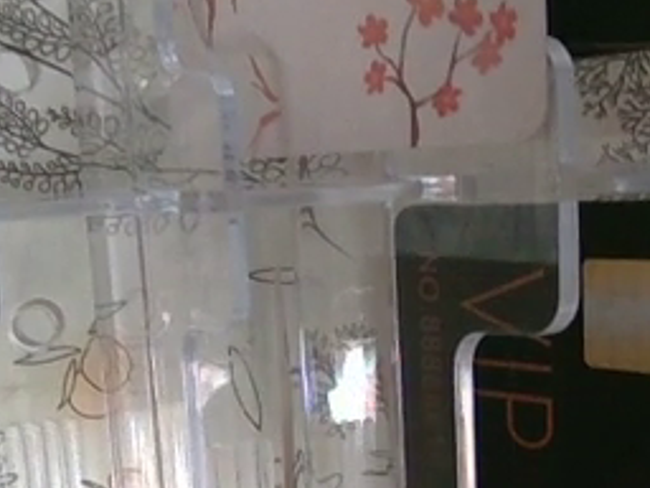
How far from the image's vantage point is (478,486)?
0.358 ft

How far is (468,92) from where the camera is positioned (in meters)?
0.095

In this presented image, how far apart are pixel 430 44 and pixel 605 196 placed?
2.2cm

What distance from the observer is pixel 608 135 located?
9.7 cm

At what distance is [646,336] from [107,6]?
3.59 inches

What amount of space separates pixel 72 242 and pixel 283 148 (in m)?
0.047

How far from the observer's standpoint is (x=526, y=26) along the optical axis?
0.091m

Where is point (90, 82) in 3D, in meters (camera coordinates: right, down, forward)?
(-0.034, -0.023, 0.146)

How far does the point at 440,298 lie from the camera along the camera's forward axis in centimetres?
11.0

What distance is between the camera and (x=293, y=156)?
114mm

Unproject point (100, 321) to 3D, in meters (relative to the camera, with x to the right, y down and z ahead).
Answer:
(-0.034, 0.012, 0.148)

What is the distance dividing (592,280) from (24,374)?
8.6cm

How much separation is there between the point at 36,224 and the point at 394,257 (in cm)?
5.9

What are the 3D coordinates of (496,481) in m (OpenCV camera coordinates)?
(0.019, 0.026, 0.108)

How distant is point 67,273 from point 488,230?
69mm

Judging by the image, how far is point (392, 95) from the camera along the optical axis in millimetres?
102

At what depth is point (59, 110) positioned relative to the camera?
0.145 m

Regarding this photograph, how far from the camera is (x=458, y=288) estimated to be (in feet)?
0.356
